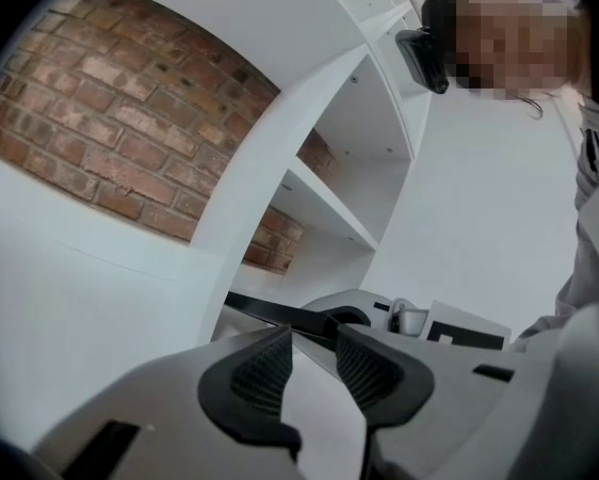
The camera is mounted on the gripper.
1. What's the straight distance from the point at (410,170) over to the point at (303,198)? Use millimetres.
Approximately 304 mm
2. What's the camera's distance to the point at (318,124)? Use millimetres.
Approximately 371 mm
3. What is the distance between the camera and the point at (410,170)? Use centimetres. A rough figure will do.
Approximately 32 cm
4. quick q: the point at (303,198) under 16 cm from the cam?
No
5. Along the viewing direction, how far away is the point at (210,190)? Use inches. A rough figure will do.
Approximately 15 in
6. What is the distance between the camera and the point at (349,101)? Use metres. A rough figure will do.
Approximately 0.26 m
